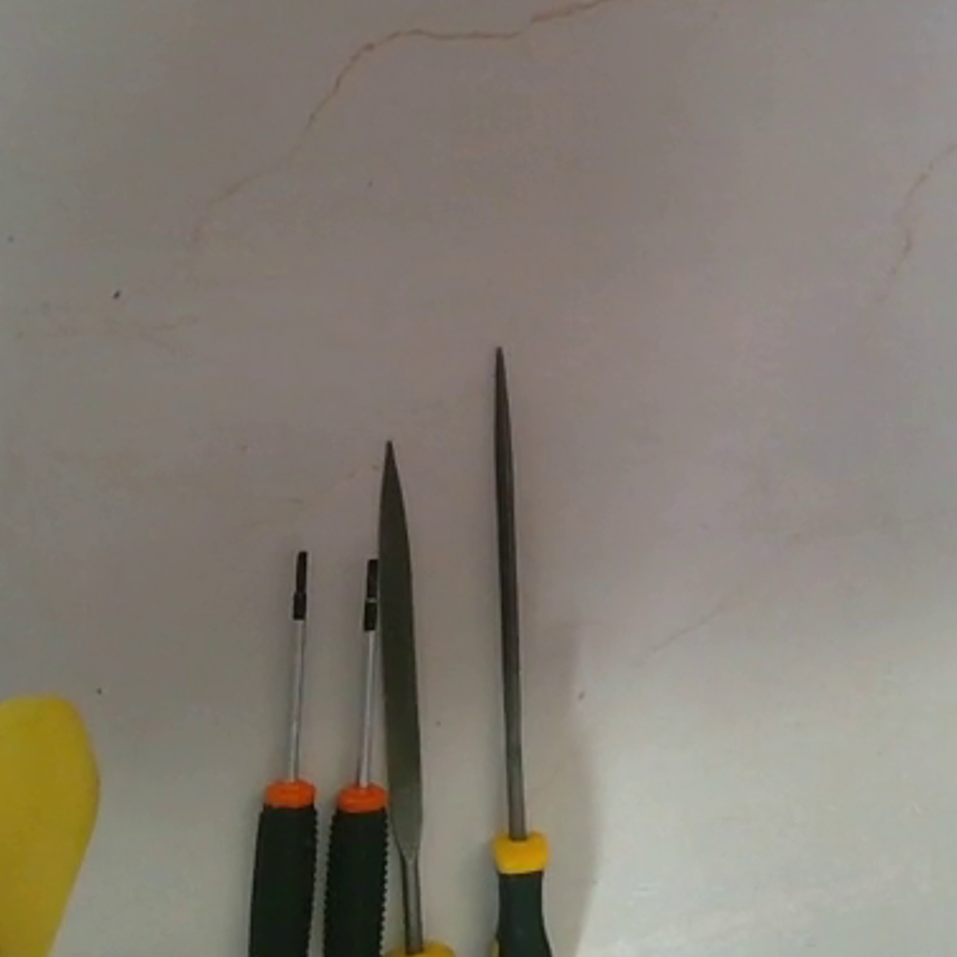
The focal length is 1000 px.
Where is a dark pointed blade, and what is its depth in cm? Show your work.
Location: (401, 679)
Opposite edges: (389, 444), (408, 856)
Apparent size = √((408 - 389)² + (856 - 444)²) = 412 px
True size ≈ 9.4 cm
Distance from the camera = focal length · true size / apparent size = 1000 · 9.4 / 412 = 22.8 cm
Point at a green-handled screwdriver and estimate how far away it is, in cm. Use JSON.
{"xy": [530, 864], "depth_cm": 22.6}
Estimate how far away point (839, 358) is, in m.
0.274
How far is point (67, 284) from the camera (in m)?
0.219
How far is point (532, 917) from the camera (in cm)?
22.4
